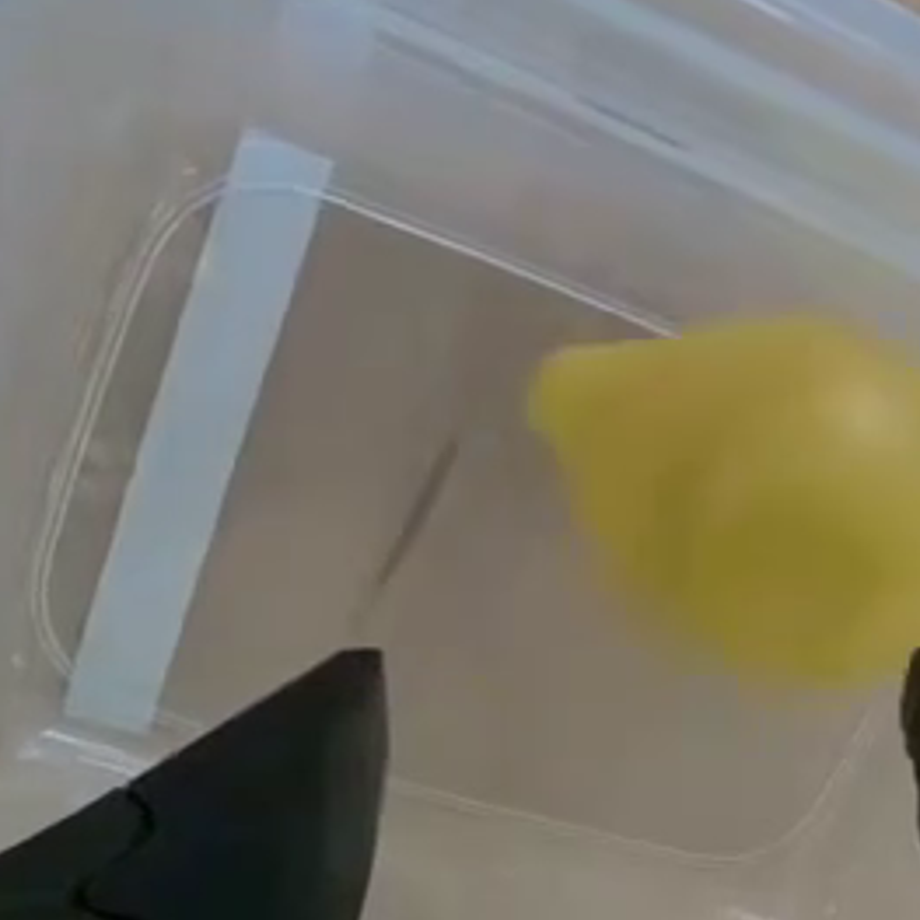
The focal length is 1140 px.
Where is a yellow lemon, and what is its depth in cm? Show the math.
Location: (760, 425)
Edge pixels: (728, 321), (837, 683)
Size in pixels = sqrt((837 - 728)**2 + (683 - 321)**2) = 378 px
Actual size ~ 5.4 cm
Depth = focal length * actual size / size in pixels = 1140 * 5.4 / 378 = 16.3 cm
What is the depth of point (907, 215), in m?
0.159
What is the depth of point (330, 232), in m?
0.144
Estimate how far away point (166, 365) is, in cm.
14.5
